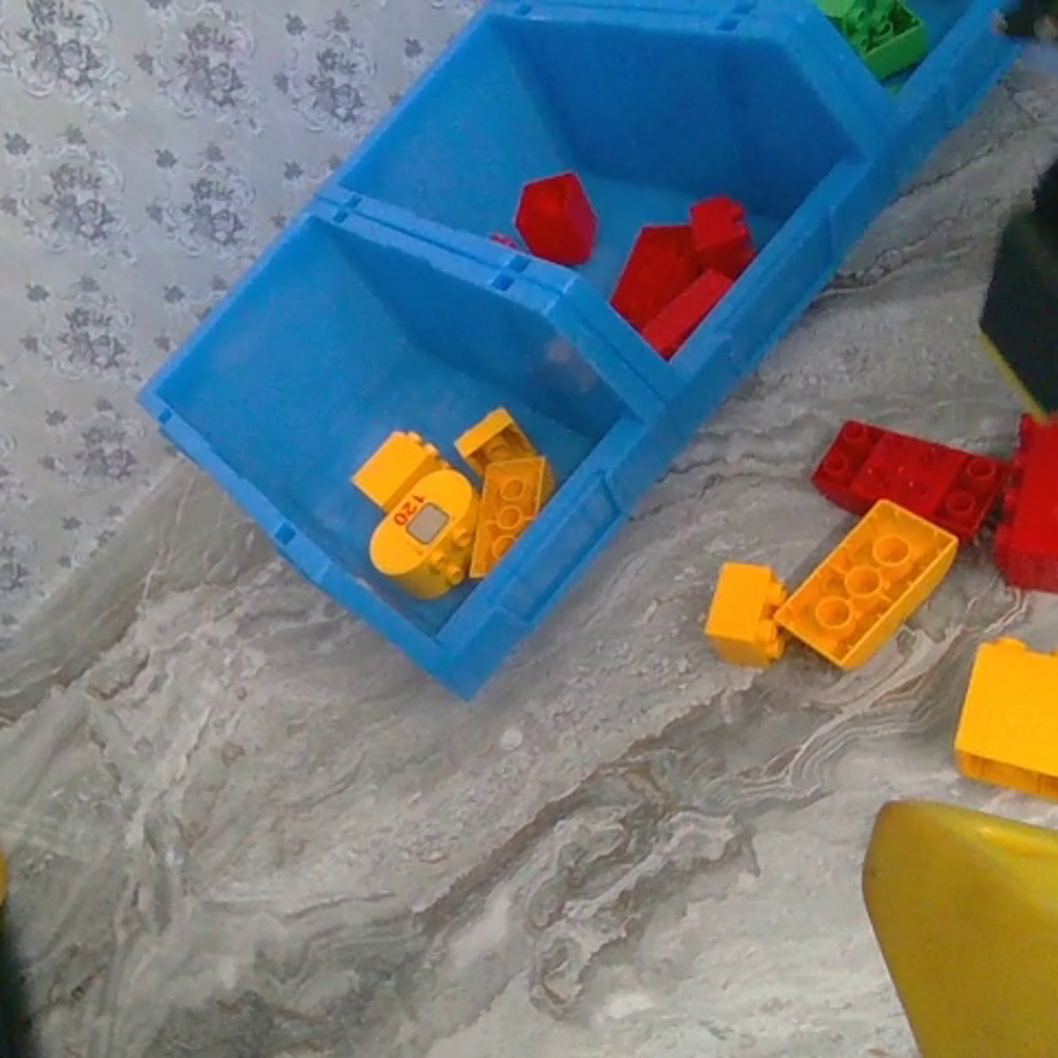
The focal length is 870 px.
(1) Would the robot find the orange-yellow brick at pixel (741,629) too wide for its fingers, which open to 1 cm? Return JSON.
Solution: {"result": true}
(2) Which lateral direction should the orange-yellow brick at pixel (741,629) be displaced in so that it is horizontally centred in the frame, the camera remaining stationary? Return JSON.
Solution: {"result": "left"}
